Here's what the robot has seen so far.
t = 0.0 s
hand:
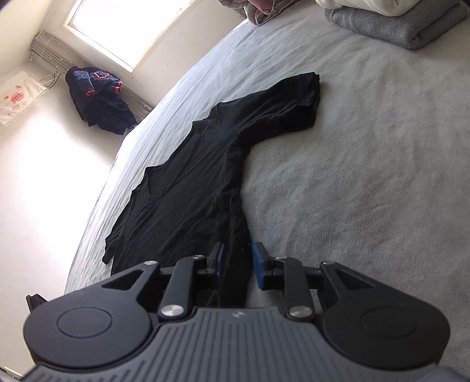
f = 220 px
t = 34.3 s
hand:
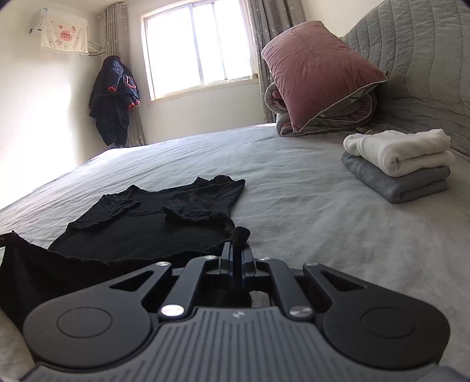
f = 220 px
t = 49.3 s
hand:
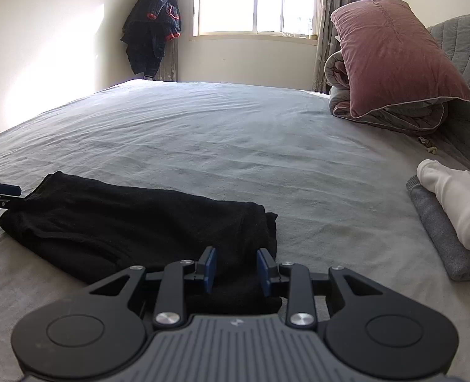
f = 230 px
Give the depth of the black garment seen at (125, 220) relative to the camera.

22.6 cm

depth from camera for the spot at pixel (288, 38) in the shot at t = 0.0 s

34.0 cm

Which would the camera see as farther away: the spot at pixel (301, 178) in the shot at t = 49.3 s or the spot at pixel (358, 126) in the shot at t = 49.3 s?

the spot at pixel (358, 126) in the shot at t = 49.3 s

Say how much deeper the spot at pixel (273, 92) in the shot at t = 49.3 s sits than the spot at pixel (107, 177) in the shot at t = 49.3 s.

82.5 cm

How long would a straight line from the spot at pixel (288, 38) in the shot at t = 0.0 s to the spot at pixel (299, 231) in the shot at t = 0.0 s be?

39.1 cm

